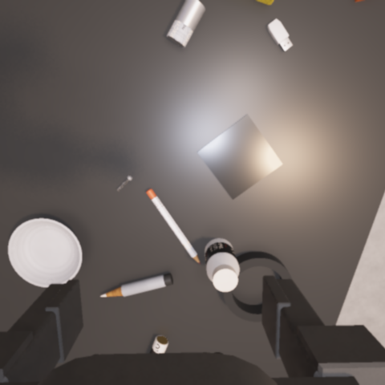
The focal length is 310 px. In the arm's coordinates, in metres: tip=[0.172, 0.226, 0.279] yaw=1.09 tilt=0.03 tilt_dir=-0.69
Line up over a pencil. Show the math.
Pencil: pixel (173, 225)
Spot straight below the gripper: (183, 186)
Error right in the image ≈ -0.016 m
Error up in the image ≈ -0.054 m
Image right, in the arm's axes = (cos(yaw), sin(yaw)) = (cos(1.09), sin(1.09)) = (0.462, 0.887)
Image up, in the arm's axes = (-sin(yaw), cos(yaw)) = (-0.887, 0.462)
Move = error right × image right + error up × image up = -0.016 × (0.462, 0.887) + (-0.054) × (-0.887, 0.462) = (0.041, -0.039) m
New position = tip + move = (0.172, 0.226) + (0.041, -0.039) = (0.213, 0.187) m
Length of the move = √(0.041² + (-0.039)²) = 0.057 m
Lined up before moving (within 0.02 m)? 0.057 ≥ 0.02, so no
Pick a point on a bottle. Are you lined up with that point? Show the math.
Bottle: pixel (221, 264)
Spot straight below the gripper: (183, 186)
Error right in the image ≈ 0.048 m
Error up in the image ≈ -0.086 m
Image right, in the arm's axes = (cos(yaw), sin(yaw)) = (cos(1.09), sin(1.09)) = (0.462, 0.887)
Image up, in the arm's axes = (-sin(yaw), cos(yaw)) = (-0.887, 0.462)
Move = error right × image right + error up × image up = 0.048 × (0.462, 0.887) + (-0.086) × (-0.887, 0.462) = (0.098, 0.003) m
New position = tip + move = (0.172, 0.226) + (0.098, 0.003) = (0.270, 0.229) m
Length of the move = √(0.098² + 0.003²) = 0.098 m
Lined up (within 0.02 m)? 0.098 ≥ 0.02, so no
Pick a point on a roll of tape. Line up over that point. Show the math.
Roll of tape: pixel (244, 264)
Spot straight below the gripper: (183, 186)
Error right in the image ≈ 0.085 m
Error up in the image ≈ -0.109 m
Image right, in the arm's axes = (cos(yaw), sin(yaw)) = (cos(1.09), sin(1.09)) = (0.462, 0.887)
Image up, in the arm's axes = (-sin(yaw), cos(yaw)) = (-0.887, 0.462)
Move = error right × image right + error up × image up = 0.085 × (0.462, 0.887) + (-0.109) × (-0.887, 0.462) = (0.136, 0.025) m
New position = tip + move = (0.172, 0.226) + (0.136, 0.025) = (0.308, 0.251) m
Length of the move = √(0.136² + 0.025²) = 0.138 m
Lined up before moving (within 0.02 m)? 0.138 ≥ 0.02, so no
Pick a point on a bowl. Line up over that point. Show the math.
Bowl: pixel (45, 252)
Spot straight below the gripper: (183, 186)
Error right in the image ≈ -0.205 m
Error up in the image ≈ -0.095 m
Image right, in the arm's axes = (cos(yaw), sin(yaw)) = (cos(1.09), sin(1.09)) = (0.462, 0.887)
Image up, in the arm's axes = (-sin(yaw), cos(yaw)) = (-0.887, 0.462)
Move = error right × image right + error up × image up = -0.205 × (0.462, 0.887) + (-0.095) × (-0.887, 0.462) = (-0.010, -0.226) m
New position = tip + move = (0.172, 0.226) + (-0.010, -0.226) = (0.162, 0.000) m
Length of the move = √((-0.010)² + (-0.226)²) = 0.226 m
Lined up before moving (within 0.02 m)? 0.226 ≥ 0.02, so no
